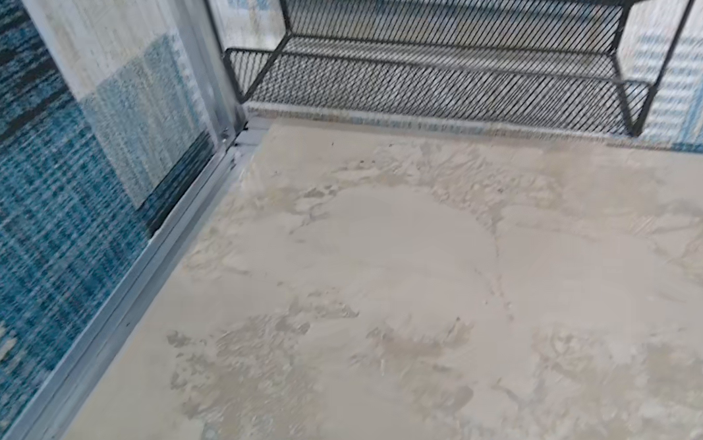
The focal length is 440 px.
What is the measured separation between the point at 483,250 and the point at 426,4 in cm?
22.3

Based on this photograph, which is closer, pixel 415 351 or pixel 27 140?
pixel 415 351

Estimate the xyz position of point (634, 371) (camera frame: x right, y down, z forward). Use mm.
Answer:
(186, 93, 269)

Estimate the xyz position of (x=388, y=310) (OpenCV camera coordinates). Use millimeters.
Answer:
(29, 63, 329)

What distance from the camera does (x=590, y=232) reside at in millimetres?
353

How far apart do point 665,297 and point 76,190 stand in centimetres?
46.8

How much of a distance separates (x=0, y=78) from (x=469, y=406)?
1.200ft

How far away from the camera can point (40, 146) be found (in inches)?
14.16

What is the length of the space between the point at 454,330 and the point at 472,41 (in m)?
0.264

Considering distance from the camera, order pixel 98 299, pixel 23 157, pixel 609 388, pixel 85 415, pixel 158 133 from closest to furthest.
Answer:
pixel 609 388, pixel 85 415, pixel 23 157, pixel 98 299, pixel 158 133

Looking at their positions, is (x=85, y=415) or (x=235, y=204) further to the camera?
(x=235, y=204)

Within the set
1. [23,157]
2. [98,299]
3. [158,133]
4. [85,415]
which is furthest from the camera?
[158,133]

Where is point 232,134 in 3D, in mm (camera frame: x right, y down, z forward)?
(-139, -96, 558)

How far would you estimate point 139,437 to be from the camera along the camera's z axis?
0.291m

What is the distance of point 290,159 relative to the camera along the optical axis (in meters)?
0.473

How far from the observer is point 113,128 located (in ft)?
1.390

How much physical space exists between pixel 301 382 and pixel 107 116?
279 millimetres

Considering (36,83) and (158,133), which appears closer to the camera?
(36,83)

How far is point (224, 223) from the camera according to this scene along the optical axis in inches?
16.42

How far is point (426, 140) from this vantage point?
0.474 metres

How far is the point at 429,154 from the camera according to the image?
45.5 centimetres

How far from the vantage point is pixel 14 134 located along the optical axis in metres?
0.340

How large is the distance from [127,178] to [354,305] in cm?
25.3
